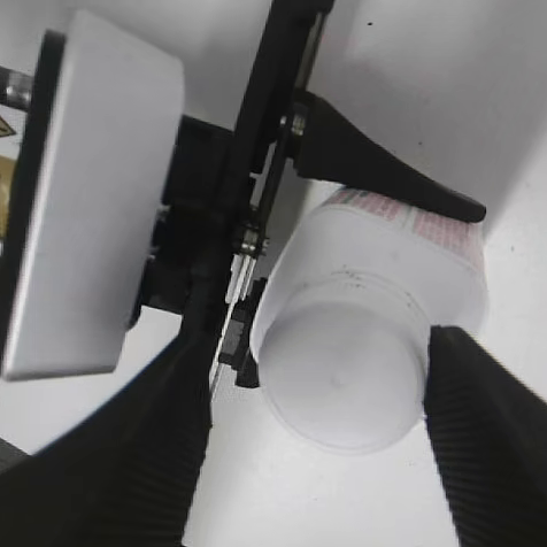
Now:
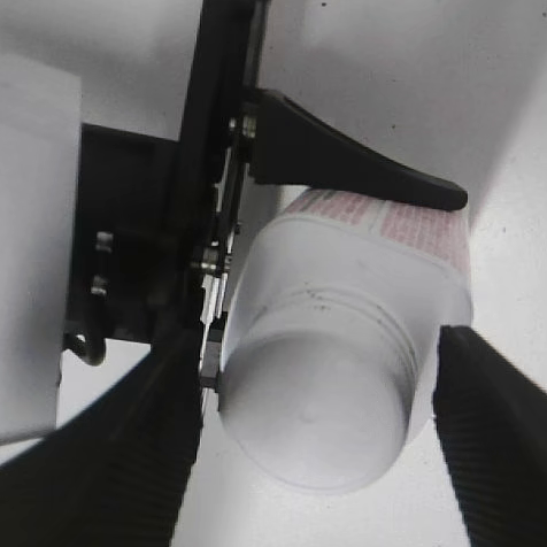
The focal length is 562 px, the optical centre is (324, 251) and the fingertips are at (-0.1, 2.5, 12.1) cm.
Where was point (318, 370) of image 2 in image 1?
[351, 339]
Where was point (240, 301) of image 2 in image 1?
[279, 278]
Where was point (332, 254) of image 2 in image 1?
[369, 243]
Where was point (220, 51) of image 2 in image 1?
[281, 53]
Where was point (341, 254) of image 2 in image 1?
[377, 244]
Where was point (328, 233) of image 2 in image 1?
[367, 225]
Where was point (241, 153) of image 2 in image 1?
[289, 147]
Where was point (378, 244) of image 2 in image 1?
[410, 239]
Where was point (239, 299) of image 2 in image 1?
[278, 276]
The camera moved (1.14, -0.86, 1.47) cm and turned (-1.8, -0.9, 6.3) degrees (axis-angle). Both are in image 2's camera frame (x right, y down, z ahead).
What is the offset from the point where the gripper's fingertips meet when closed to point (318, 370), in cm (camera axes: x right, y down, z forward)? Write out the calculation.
In image 1: (351, 339)
Lens distortion: small
With the camera's turn undone = (351, 339) rotated by (1.8, 0.9, -6.3) degrees = (368, 317)
Disparity in y = 317 - 370 = -53 px
Pixels from centre = 317 - 251 = 66 px
Depth = (focal length * move down - pixels from centre * move ahead) / disparity = (562 * (-0.86) - 66 * 1.47) / (-53) = (-483.32 - 97.02) / (-53) = -580.34 / (-53) = 10.9 cm
Right of the camera = (x - centre x) * depth / focal length = (318 - 324) * 10.9 / 562 = -0.1 cm
Down from the camera = (y - centre y) * depth / focal length = (370 - 251) * 10.9 / 562 = 2.3 cm
Offset = (right, down, depth) - fingertips = (-0.1, 2.3, 10.9) - (-0.1, 2.5, 12.1) = (0.0, -0.2, -1.2) cm
If I closed now, would that point be between the fingertips? yes
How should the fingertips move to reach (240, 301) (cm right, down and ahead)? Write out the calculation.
In image 1: (279, 278)
Lens distortion: small
With the camera's turn undone = (279, 278) rotated by (1.8, 0.9, -6.3) degrees = (290, 265)
Disparity in x = 290 - 240 = 50 px
Pixels from centre = 290 - 324 = -34 px
Depth = (focal length * move right - pixels from centre * move ahead) / disparity = (562 * 1.14 - (-34) * 1.47) / 50 = (640.68 - (-49.98)) / 50 = 690.66 / 50 = 13.8 cm
Right of the camera = (x - centre x) * depth / focal length = (240 - 324) * 13.8 / 562 = -2.1 cm
Down from the camera = (y - centre y) * depth / focal length = (301 - 251) * 13.8 / 562 = 1.2 cm
Offset = (right, down, depth) - fingertips = (-2.1, 1.2, 13.8) - (-0.1, 2.5, 12.1) = (-2.0, -1.3, 1.7) cm
If I closed now, would that point be between the fingertips? no
